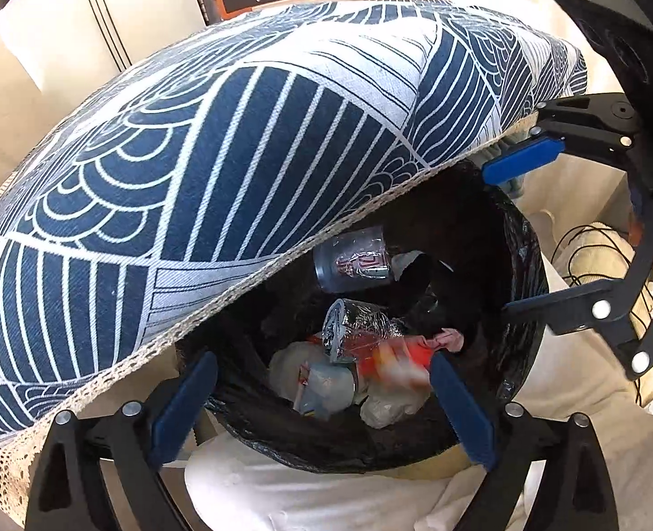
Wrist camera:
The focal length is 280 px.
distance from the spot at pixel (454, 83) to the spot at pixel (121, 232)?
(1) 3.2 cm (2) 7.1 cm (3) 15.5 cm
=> 3
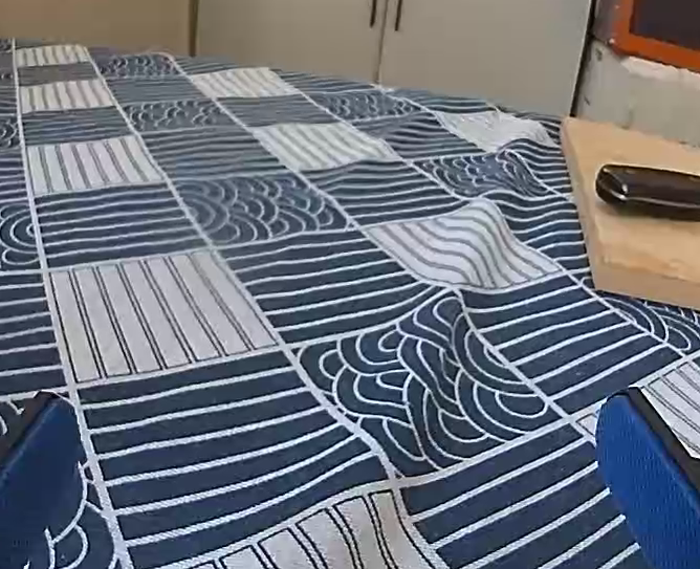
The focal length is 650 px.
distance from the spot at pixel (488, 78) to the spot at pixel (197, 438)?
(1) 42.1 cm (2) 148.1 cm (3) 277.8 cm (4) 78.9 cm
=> 2
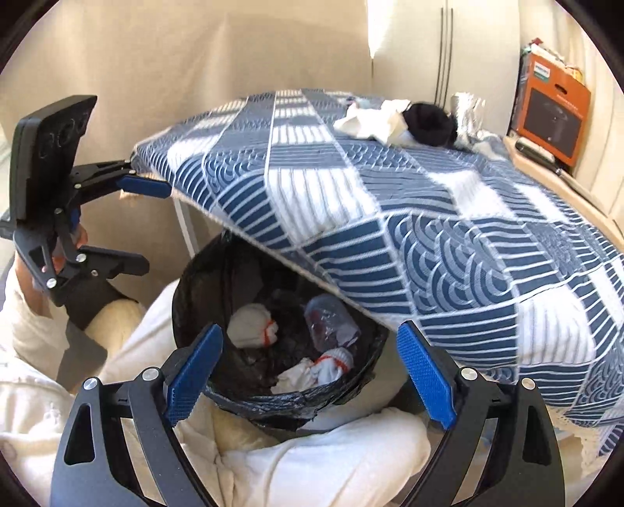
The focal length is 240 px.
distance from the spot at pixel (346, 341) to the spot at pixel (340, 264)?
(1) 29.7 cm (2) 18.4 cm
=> 2
